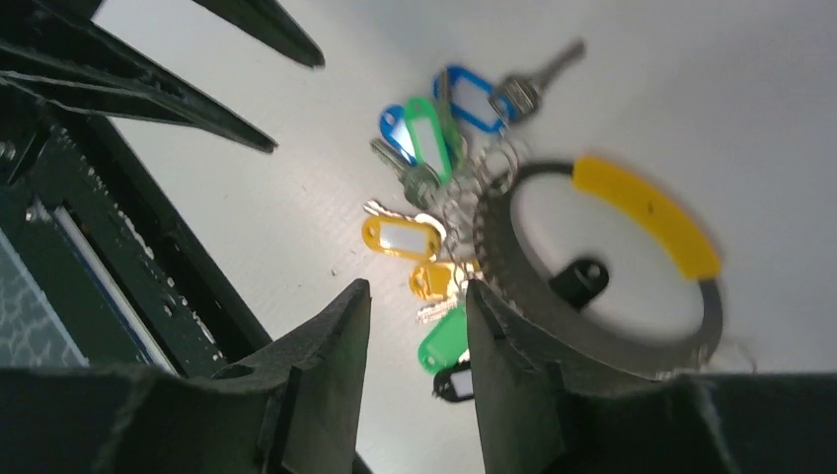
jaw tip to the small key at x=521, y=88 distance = 126mm
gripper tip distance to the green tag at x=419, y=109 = 109mm
